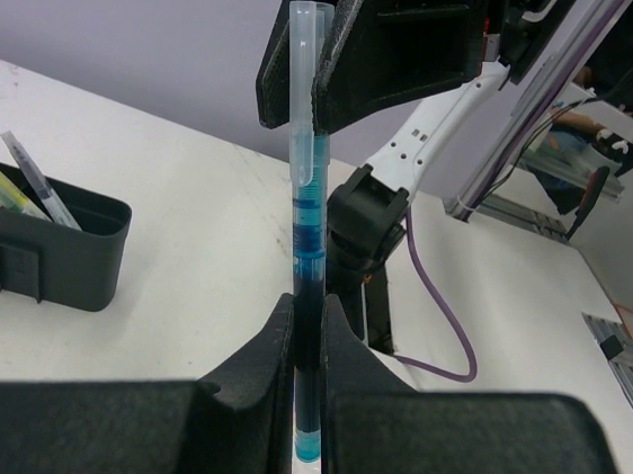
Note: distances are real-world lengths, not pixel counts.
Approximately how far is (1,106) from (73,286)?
34.4cm

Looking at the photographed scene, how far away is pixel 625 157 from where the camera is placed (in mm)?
1285

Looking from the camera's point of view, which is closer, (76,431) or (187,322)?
(76,431)

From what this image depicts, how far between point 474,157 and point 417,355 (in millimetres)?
412

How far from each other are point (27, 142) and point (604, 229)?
3014 millimetres

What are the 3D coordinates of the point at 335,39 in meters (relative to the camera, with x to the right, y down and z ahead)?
(0.005, -0.049, 0.110)

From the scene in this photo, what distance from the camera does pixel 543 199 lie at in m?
1.05

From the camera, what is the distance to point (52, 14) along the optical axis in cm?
65.8

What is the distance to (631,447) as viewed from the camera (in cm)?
53.0

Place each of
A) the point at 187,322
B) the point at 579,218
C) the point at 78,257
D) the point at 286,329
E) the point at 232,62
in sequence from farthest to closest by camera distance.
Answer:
the point at 579,218 > the point at 232,62 > the point at 187,322 > the point at 78,257 > the point at 286,329

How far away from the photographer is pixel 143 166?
0.60 metres

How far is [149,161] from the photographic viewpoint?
1.996ft

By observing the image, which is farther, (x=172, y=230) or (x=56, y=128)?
(x=56, y=128)

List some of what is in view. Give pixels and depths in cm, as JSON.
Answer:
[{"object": "blue pen", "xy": [308, 221], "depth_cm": 12.1}, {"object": "black container", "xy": [71, 249], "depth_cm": 36.0}, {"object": "grey pen", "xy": [38, 181], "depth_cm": 36.6}]

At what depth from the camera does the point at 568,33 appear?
0.63m

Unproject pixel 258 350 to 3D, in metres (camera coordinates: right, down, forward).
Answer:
(-0.013, 0.025, 0.095)

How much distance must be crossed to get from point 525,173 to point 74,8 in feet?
3.40

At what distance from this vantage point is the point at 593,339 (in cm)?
68.1
